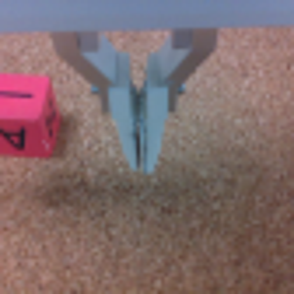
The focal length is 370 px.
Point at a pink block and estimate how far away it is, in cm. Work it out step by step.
Position in the image: (29, 117)
Endpoints: (29, 78), (29, 155)
Apparent size = 155 − 78 = 77 px
Actual size ≈ 4.5 cm
Distance = focal length × actual size / apparent size = 370 × 4.5 / 77 = 21.6 cm
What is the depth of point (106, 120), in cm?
24.3
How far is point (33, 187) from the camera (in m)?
0.21
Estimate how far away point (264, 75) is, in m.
0.28
